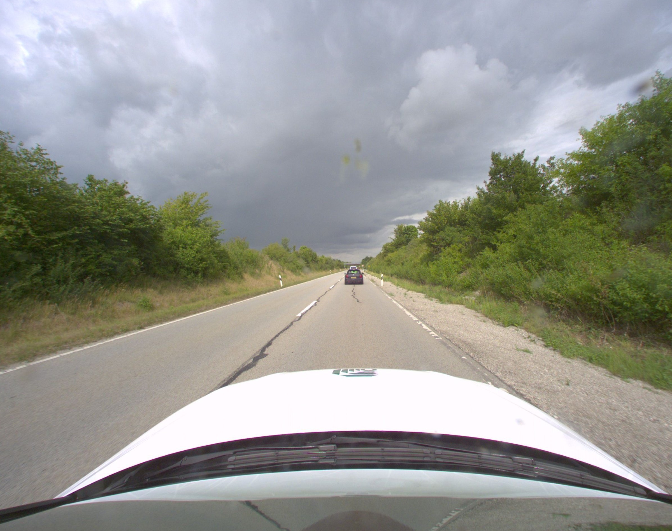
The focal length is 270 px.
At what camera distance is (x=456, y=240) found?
20.4 metres

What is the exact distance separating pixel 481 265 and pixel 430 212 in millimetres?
10247

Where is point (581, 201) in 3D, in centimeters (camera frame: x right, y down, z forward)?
(1003, -258, 1055)

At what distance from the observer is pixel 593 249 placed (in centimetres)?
734

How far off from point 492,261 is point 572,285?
7.09 meters

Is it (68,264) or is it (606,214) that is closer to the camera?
(606,214)

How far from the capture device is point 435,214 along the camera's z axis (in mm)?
23189

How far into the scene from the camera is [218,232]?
22172 millimetres

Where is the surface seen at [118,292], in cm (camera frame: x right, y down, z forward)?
(-897, 112, 1177)

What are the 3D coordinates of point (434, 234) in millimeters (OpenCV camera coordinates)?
(8892, -2764, 23871)

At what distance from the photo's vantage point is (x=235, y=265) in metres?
24.6

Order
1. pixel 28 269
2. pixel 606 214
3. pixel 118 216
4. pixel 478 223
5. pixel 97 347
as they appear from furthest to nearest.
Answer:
pixel 478 223 > pixel 118 216 > pixel 28 269 > pixel 606 214 > pixel 97 347

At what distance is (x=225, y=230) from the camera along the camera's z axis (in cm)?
2224

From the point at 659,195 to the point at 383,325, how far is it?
393 inches

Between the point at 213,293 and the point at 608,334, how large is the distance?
1843 cm

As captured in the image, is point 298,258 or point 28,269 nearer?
point 28,269

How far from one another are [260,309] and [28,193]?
8.33 metres

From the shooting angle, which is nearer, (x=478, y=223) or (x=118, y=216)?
(x=118, y=216)

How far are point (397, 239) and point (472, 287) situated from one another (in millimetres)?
45241

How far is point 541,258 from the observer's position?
9.57 m

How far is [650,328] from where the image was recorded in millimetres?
5007

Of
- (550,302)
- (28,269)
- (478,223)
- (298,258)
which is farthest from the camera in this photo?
(298,258)

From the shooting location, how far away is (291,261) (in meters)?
52.6
